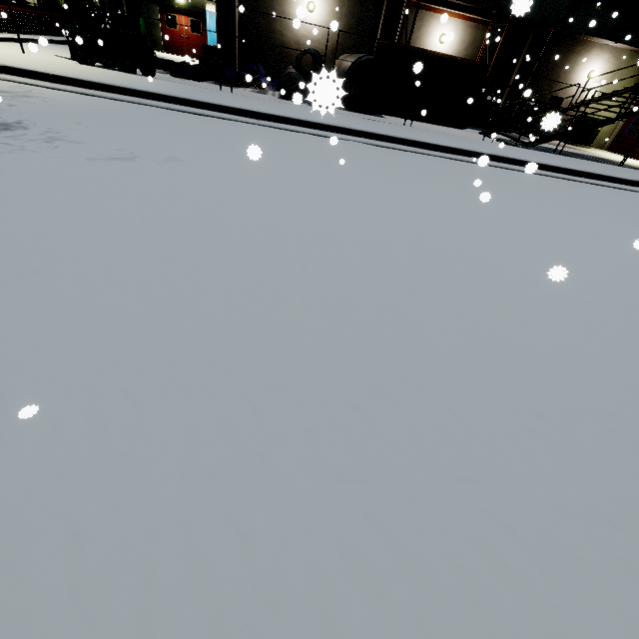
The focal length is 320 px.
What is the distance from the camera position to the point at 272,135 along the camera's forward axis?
7789mm

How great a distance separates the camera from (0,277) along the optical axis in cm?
234

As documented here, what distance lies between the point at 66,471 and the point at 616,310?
5049mm

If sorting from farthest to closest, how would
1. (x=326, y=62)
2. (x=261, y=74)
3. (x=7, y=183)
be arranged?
(x=326, y=62)
(x=261, y=74)
(x=7, y=183)

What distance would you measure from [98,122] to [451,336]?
24.2ft

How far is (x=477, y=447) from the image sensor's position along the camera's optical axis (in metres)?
1.89

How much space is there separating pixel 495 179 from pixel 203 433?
9291 mm

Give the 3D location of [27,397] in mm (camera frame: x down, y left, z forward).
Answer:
(411, 1531, 1675)

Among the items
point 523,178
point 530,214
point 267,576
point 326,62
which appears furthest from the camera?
point 326,62

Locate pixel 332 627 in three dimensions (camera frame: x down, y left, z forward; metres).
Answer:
(1.15, -0.05, 1.19)

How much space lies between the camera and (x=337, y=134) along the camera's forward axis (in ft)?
29.3

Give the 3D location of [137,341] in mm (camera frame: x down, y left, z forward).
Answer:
(147, 1193, 2092)

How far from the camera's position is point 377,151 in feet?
27.7

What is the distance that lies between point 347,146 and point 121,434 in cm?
856

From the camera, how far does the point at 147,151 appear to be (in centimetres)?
518

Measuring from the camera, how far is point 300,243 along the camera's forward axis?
355cm

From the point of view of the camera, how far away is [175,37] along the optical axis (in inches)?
860

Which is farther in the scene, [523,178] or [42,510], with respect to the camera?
[523,178]

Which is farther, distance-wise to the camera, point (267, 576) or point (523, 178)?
point (523, 178)

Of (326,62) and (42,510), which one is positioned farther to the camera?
(326,62)

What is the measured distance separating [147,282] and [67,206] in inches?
67.3

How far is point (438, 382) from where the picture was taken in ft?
7.47

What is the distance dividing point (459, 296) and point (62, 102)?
8917 mm
